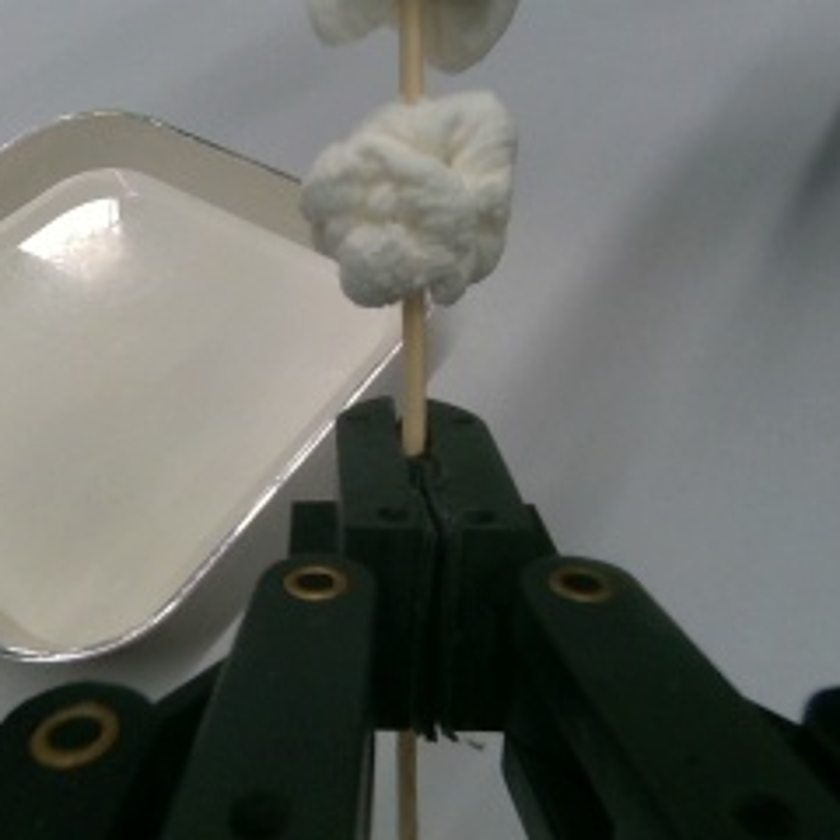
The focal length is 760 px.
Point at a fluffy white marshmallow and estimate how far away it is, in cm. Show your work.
Location: (404, 201)
Edges: (302, 205), (508, 195)
Span in pixels = √((508 - 302)² + (205 - 195)²) = 206 px
Actual span ≈ 2.4 cm
Distance from the camera = focal length × actual span / span in pixels = 760 × 2.4 / 206 = 8.9 cm
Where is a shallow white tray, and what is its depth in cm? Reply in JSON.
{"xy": [43, 379], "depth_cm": 20.2}
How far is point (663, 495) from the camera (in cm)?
18.0
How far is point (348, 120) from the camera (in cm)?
28.0
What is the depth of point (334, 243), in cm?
9.2
